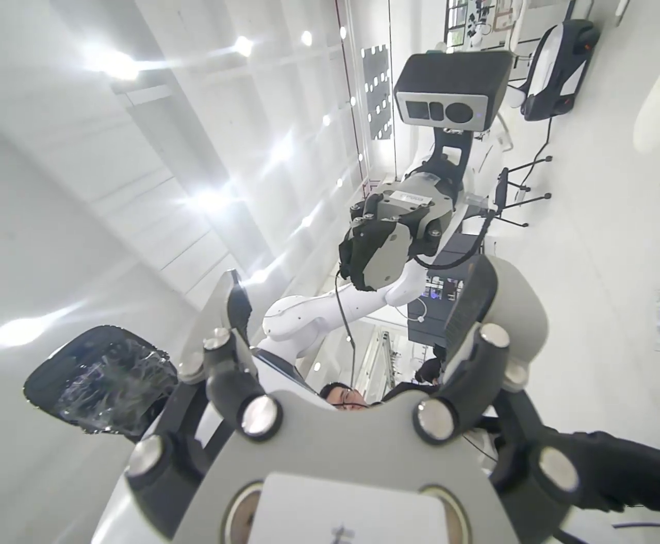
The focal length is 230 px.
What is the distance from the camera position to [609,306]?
1.32m

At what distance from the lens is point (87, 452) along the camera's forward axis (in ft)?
11.16

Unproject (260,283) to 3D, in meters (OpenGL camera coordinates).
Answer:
(-2.435, -0.793, -6.238)

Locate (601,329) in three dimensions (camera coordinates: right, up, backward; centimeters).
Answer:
(148.5, -44.5, -135.5)

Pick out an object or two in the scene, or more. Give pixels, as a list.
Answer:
- zip tie [341,309]

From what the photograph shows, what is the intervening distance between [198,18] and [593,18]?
6133 mm

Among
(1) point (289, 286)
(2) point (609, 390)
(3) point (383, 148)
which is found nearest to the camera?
(2) point (609, 390)

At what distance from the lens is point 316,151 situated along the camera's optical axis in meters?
6.74

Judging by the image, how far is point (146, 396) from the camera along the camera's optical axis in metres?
0.44

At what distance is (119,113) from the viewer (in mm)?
3890

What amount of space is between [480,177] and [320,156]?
7243 millimetres

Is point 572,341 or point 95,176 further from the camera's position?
point 95,176

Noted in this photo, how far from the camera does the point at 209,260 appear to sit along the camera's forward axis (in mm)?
5267

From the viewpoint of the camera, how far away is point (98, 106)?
11.895 ft

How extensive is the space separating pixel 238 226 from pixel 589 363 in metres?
6.13

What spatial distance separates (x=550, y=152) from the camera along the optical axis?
238.0 centimetres

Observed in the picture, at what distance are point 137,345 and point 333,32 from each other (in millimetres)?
8713

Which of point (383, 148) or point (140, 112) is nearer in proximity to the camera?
point (140, 112)
